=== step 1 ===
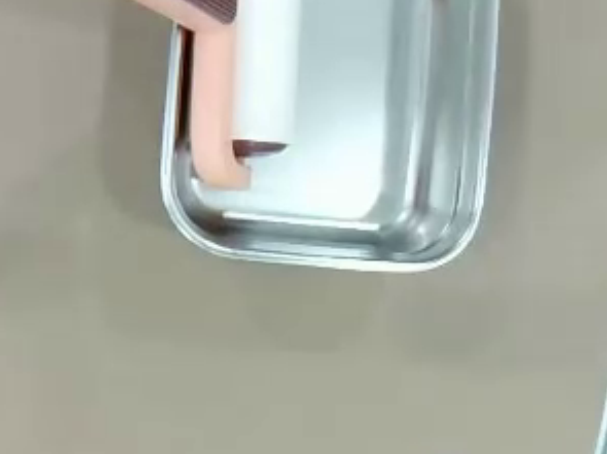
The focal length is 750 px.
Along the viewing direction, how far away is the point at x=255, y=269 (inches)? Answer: That's 13.3 inches.
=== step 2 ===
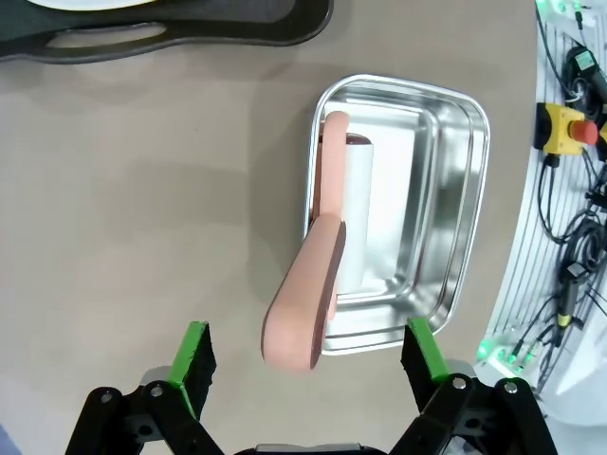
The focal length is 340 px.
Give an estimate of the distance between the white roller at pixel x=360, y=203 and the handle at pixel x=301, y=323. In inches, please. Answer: 4.9 inches
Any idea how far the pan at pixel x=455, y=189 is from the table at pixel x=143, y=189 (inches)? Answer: Just about 8.9 inches.
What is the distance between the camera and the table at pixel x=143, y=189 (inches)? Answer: I'd estimate 8.7 inches.
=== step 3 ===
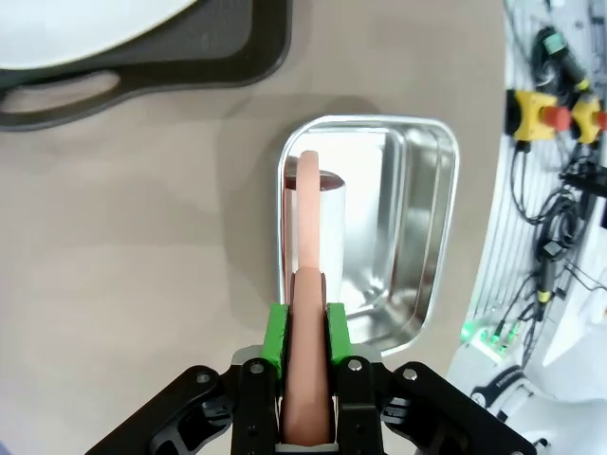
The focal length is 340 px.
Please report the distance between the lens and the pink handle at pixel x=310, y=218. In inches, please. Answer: Approximately 6.9 inches.
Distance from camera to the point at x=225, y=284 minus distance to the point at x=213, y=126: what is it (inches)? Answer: 1.8 inches more distance.
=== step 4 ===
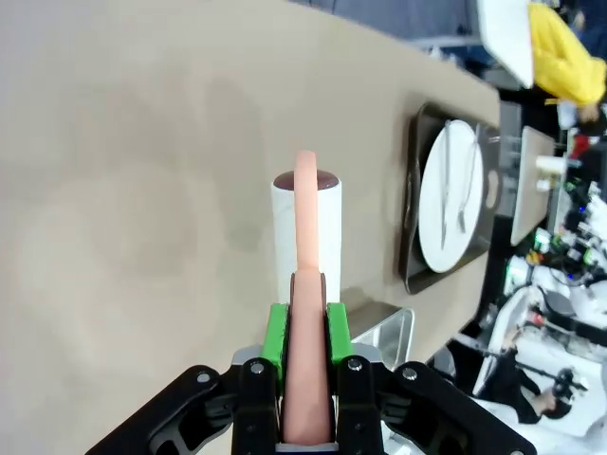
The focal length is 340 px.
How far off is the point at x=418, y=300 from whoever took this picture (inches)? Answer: Maybe 22.5 inches.
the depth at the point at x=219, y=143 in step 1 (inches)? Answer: Around 10.8 inches.
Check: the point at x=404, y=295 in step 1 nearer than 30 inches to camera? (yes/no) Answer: yes
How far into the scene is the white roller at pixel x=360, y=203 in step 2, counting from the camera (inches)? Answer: Looks like 8.2 inches.
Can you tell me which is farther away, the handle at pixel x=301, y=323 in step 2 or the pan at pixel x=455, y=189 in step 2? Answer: My answer is the pan.
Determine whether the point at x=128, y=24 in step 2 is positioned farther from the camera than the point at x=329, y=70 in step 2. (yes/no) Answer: no
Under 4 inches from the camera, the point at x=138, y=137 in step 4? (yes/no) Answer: no
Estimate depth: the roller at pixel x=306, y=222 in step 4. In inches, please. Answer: Looks like 7.0 inches.
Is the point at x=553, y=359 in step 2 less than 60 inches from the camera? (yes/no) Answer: yes
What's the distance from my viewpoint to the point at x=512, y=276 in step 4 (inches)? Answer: The depth is 64.1 inches.
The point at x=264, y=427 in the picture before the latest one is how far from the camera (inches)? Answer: Approximately 3.5 inches.
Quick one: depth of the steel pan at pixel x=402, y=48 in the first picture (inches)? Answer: The steel pan at pixel x=402, y=48 in the first picture sits about 13.5 inches away.
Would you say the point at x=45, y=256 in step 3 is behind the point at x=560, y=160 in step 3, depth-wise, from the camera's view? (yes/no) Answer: no
